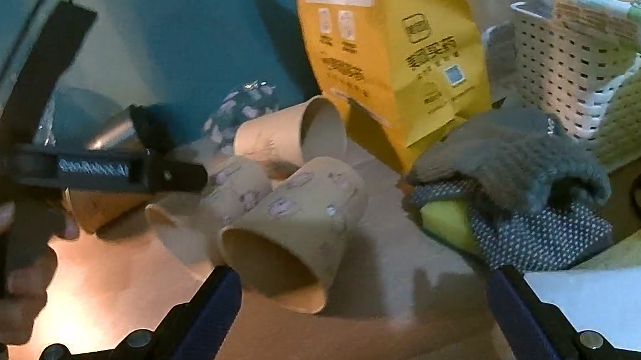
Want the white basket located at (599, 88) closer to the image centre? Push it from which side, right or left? right
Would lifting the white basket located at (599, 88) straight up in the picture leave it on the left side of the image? no
